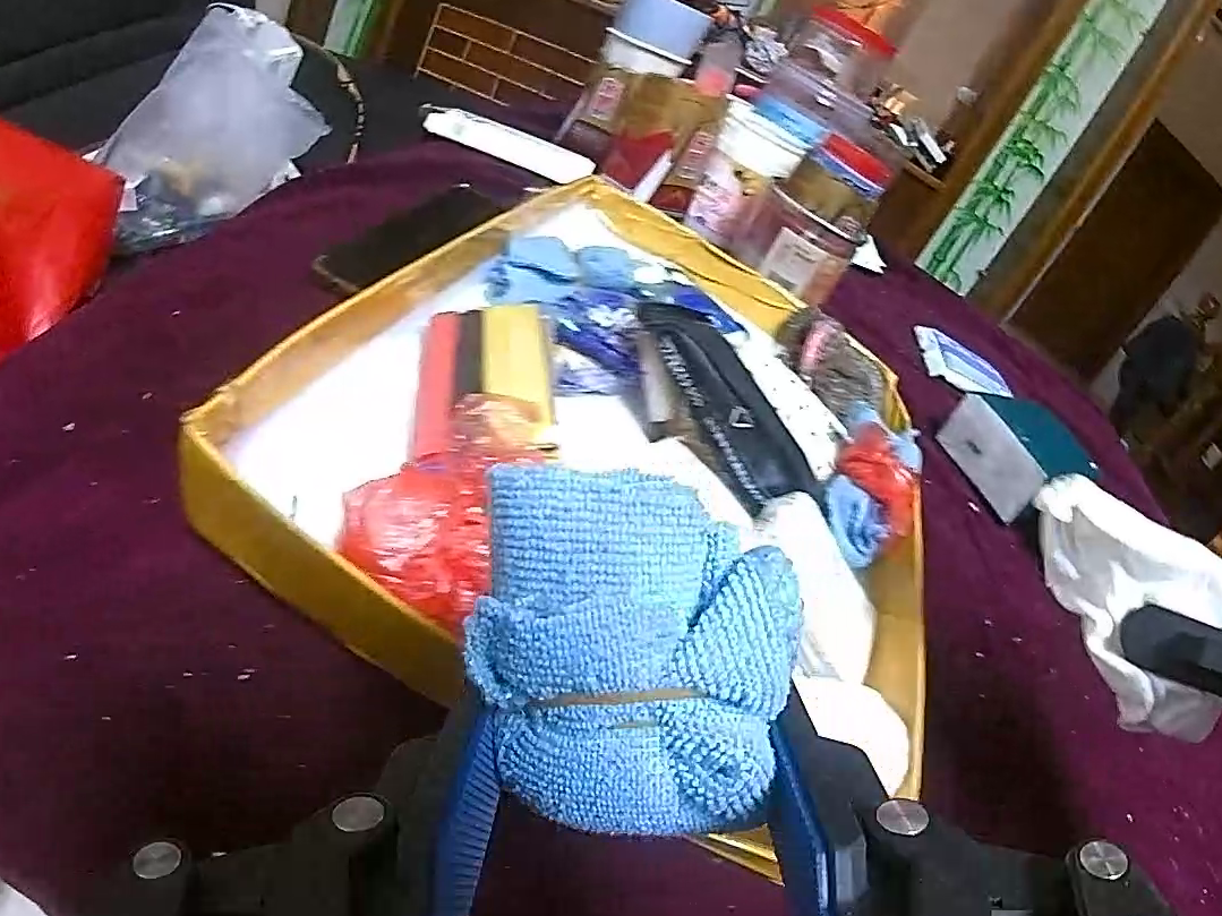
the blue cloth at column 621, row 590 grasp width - 4.9 centimetres
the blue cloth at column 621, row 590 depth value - 9.8 centimetres
